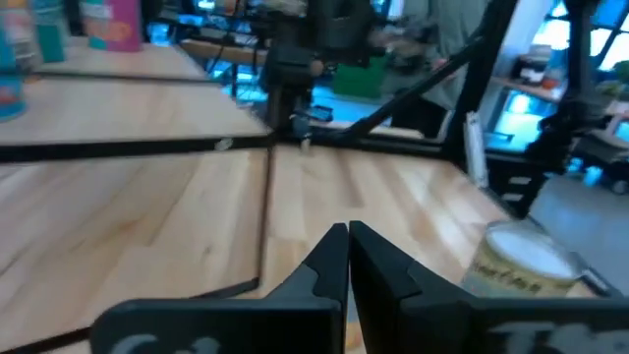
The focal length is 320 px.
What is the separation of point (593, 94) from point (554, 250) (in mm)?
544

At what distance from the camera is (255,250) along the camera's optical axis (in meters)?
0.330

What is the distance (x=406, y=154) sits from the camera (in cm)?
64.9

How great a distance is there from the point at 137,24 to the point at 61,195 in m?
0.231

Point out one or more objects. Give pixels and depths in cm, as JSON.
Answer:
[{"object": "pale-blue-lid can", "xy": [521, 260], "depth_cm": 22.1}]

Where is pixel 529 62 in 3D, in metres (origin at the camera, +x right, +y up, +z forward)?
(2.210, 1.231, 3.293)

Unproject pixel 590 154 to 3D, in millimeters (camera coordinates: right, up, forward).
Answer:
(2636, 246, 3046)

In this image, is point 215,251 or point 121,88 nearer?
point 121,88

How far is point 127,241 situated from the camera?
31.1 centimetres

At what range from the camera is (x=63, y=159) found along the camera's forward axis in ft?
0.547

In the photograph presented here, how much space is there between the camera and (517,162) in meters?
0.673

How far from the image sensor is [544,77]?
3.224 meters

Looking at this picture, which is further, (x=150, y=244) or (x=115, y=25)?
(x=115, y=25)

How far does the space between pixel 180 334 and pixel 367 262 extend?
0.051 metres

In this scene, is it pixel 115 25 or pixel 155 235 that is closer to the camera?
pixel 155 235

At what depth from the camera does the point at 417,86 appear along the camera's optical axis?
0.587m

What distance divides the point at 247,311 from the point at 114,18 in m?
0.474

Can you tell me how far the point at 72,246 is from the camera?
293 millimetres
